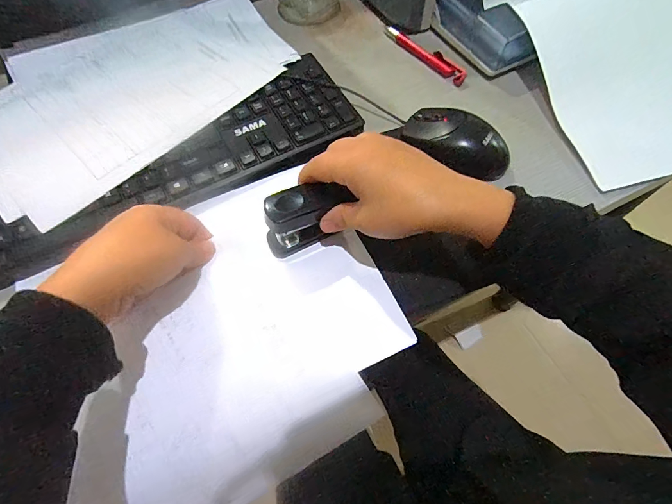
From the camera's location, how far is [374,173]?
25.7 centimetres

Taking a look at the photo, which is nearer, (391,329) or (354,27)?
(391,329)

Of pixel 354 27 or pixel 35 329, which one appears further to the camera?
pixel 354 27

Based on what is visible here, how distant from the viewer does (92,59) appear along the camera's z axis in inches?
17.59

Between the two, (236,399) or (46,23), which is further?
(46,23)

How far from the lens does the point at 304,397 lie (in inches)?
11.24

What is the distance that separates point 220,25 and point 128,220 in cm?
35.6

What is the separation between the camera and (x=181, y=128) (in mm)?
376

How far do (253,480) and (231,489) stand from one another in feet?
0.06

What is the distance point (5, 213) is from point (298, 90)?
0.30 meters

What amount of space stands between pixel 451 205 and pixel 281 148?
0.20 m

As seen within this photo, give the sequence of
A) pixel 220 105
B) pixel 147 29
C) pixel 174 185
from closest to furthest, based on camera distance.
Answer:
pixel 174 185 < pixel 220 105 < pixel 147 29

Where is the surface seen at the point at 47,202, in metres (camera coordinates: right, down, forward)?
(-0.265, -0.045, 0.337)

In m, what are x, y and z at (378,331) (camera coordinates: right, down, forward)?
(0.035, 0.066, 0.306)

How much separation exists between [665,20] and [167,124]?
24.43 inches

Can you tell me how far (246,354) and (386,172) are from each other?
6.89 inches

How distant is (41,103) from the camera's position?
41.1cm

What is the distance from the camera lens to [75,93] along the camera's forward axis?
0.42 metres

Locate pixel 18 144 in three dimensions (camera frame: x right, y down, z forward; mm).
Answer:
(-324, -109, 374)

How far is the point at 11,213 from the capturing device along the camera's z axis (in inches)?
13.09

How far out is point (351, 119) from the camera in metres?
0.40

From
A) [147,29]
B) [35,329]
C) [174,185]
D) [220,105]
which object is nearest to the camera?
[35,329]

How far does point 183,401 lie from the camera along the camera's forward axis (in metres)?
0.28
